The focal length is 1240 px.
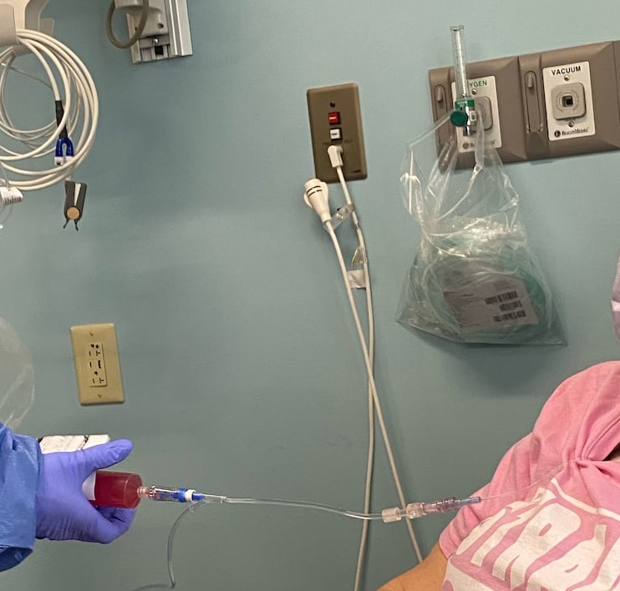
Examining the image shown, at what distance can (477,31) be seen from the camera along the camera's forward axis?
5.95ft

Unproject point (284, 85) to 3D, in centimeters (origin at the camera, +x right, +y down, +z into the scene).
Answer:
(-4, -33, 197)

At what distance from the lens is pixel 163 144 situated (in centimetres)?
207

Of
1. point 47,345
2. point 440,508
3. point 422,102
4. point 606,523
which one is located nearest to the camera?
point 606,523

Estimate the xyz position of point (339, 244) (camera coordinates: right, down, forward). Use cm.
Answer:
(5, -8, 194)

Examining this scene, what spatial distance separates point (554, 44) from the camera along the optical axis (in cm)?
177

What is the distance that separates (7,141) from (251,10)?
535mm

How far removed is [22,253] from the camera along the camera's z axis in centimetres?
223

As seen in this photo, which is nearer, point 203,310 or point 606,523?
point 606,523

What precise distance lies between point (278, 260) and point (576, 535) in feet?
3.02

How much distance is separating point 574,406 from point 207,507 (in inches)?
35.0

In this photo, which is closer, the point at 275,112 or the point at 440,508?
the point at 440,508

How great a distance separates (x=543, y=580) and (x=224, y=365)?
999 mm

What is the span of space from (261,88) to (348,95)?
16 centimetres

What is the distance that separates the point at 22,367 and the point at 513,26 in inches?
38.1

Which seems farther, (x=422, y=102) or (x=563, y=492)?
(x=422, y=102)

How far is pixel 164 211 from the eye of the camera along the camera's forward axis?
2088mm

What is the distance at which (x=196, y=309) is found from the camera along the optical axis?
6.84 ft

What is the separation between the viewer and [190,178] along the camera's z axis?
6.75 ft

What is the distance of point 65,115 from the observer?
1.88 metres

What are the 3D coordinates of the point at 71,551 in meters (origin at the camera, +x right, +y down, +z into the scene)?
(-0.44, 0.47, 2.25)

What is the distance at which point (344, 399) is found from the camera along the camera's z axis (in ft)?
6.49

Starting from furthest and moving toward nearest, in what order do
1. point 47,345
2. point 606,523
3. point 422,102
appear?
point 47,345 > point 422,102 > point 606,523
